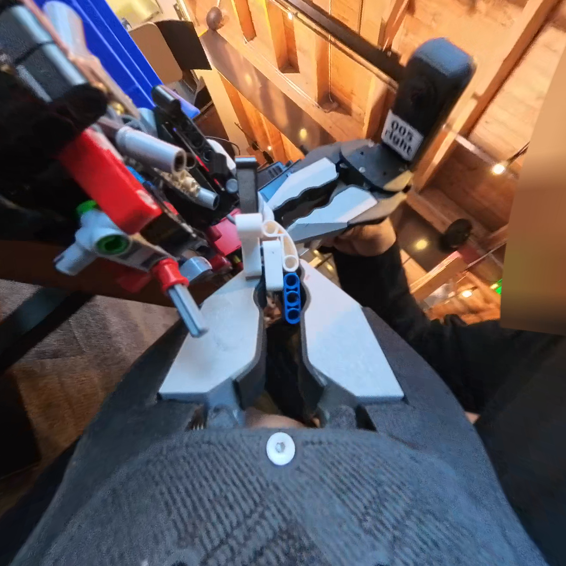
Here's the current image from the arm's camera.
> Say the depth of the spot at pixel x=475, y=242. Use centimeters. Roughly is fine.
roughly 342 centimeters
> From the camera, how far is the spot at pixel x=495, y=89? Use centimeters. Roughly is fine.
roughly 232 centimeters
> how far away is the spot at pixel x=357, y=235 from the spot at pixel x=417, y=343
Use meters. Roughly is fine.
roughly 0.23 meters
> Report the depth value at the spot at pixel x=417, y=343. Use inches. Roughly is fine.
roughly 15 inches
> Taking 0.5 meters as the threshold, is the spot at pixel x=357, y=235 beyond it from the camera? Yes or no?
no
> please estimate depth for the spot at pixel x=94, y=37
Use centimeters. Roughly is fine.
roughly 27 centimeters
